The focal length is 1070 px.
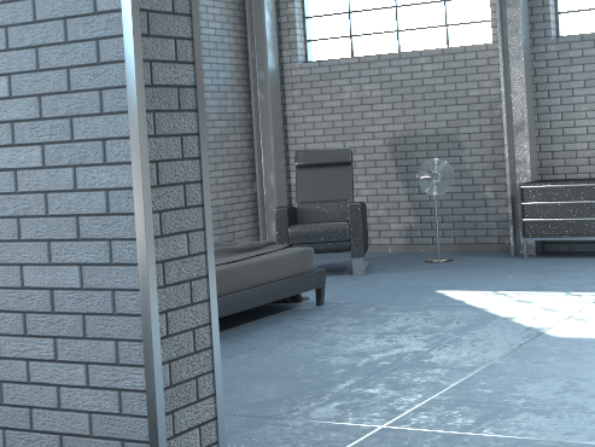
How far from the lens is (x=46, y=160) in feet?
10.6

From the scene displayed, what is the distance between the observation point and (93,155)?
123 inches

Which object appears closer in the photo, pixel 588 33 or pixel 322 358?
pixel 322 358

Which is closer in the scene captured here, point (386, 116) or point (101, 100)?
point (101, 100)

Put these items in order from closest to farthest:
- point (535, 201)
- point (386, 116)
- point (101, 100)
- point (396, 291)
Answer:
point (101, 100) < point (396, 291) < point (535, 201) < point (386, 116)

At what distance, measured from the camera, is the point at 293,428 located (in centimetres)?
454

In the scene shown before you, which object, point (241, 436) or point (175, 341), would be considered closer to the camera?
point (175, 341)

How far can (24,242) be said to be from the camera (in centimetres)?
331

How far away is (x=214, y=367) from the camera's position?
332cm

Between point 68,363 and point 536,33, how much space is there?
752 cm

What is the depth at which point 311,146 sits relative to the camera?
11.3m

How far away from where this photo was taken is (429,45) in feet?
34.9

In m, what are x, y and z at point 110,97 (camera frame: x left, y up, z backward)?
(0.53, 0.36, -3.08)

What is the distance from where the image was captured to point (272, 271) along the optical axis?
7264 millimetres

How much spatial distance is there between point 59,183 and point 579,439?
2.16 m

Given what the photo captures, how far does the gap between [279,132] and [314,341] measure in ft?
16.8

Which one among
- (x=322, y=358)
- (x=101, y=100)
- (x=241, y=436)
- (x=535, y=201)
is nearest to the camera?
(x=101, y=100)

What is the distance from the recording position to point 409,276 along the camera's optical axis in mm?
8995

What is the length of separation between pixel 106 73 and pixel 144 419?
0.99 m

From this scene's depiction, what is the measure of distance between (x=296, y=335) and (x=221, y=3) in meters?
5.27

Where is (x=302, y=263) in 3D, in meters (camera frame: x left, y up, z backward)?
(-0.04, -0.28, -7.58)

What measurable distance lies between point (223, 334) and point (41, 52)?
3901mm

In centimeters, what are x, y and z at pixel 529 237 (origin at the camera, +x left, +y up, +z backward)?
(-208, -13, -952)
